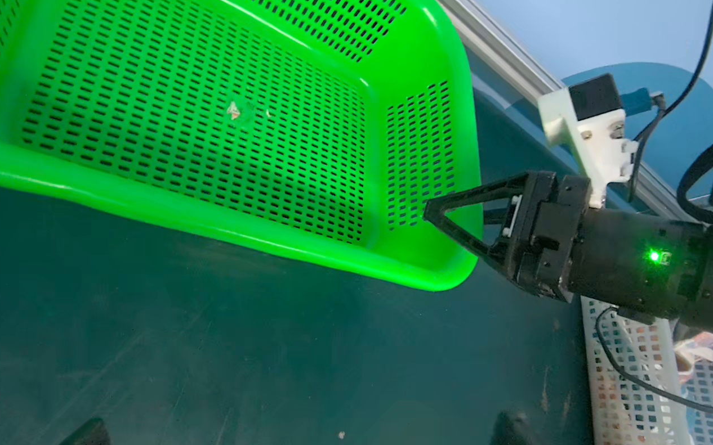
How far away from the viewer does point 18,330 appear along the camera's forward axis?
0.191 m

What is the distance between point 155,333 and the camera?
23.7 centimetres

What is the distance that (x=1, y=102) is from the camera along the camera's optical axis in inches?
7.78

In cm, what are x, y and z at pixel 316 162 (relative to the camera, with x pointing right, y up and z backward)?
(-3.9, 5.2, -34.5)

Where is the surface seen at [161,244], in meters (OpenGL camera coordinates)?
(-0.138, -0.015, -0.248)

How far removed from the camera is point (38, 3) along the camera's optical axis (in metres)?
0.220

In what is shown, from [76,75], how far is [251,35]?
15.2 cm

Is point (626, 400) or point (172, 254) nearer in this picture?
point (172, 254)

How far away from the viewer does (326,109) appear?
36.8cm

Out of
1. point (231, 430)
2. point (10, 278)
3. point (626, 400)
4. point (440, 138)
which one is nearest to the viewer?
point (10, 278)

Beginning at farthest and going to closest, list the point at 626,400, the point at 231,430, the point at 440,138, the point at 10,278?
1. the point at 626,400
2. the point at 440,138
3. the point at 231,430
4. the point at 10,278

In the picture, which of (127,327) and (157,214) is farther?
(127,327)

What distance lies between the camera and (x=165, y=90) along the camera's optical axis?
0.870ft

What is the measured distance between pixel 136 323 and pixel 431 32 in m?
0.336

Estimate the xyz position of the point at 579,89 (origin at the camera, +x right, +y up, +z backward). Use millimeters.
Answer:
(146, 85, -275)

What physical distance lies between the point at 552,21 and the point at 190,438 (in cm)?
56.4

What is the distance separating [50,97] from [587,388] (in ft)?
2.168

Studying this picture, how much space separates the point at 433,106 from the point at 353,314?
0.193 meters

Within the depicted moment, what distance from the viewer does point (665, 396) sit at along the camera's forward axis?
1.535 feet

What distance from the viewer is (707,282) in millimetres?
219

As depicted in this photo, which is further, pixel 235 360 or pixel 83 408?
pixel 235 360

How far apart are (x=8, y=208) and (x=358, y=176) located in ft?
0.902

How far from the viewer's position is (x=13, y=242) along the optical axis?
196 mm
